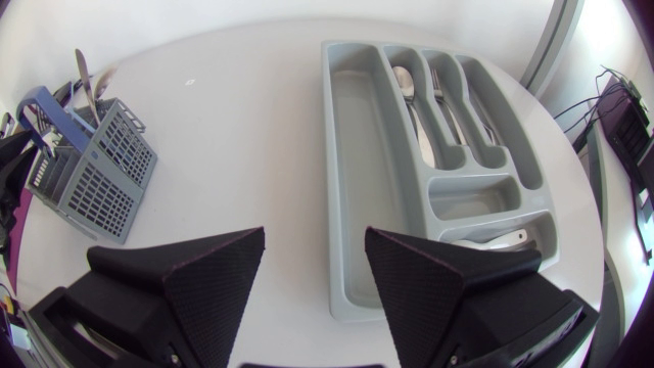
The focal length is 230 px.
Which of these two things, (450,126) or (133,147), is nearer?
(133,147)

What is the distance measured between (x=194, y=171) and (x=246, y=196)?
0.287ft

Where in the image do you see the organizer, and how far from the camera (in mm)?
(357,153), 269 mm

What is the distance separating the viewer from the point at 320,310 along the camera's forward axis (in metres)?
0.182

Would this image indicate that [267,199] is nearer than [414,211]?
No

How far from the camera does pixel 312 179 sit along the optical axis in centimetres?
25.5

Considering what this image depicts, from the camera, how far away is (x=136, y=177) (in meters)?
0.234

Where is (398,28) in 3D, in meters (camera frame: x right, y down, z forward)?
(0.203, -0.364, 0.480)

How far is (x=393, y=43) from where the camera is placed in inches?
12.22

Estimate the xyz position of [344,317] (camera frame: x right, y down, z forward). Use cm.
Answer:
(2.1, 11.1, 15.2)

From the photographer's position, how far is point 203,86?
1.217 feet

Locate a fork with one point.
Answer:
(439, 97)

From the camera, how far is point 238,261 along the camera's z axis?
0.268 feet

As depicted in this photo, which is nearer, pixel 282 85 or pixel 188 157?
pixel 188 157

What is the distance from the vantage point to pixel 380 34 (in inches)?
17.84

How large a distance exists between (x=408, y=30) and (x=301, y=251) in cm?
56.3

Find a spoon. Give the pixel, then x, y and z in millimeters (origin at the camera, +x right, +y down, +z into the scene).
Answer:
[410,92], at (137, -118, 311)

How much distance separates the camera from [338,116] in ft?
0.996

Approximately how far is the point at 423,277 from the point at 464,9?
2.348 ft

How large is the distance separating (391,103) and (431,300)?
0.796 ft
